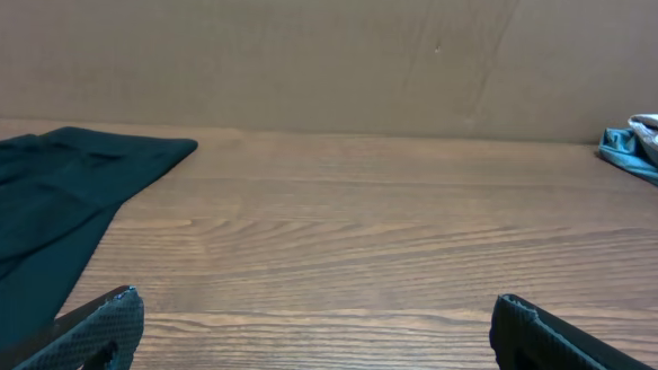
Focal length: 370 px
Q1. How far should the end effector advance along its axis to be level with the dark fabric at 46,184?
A1. Approx. 282 millimeters.

Q2. Is the dark fabric at 46,184 left or right of the robot hand?
A2. Left.

